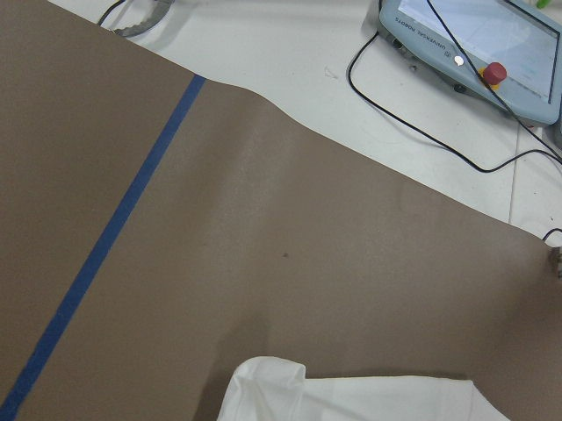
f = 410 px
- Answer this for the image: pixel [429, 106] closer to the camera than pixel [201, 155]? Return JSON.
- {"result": false}
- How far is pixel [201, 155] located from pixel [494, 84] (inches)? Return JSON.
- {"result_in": 17.5}
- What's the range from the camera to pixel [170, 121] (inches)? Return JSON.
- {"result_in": 12.6}
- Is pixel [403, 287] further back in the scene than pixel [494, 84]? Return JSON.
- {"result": false}
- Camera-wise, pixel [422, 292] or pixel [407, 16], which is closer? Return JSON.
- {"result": "pixel [422, 292]"}
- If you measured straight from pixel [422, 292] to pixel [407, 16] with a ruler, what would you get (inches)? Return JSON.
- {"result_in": 16.0}
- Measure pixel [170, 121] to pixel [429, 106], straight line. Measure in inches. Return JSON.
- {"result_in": 15.1}
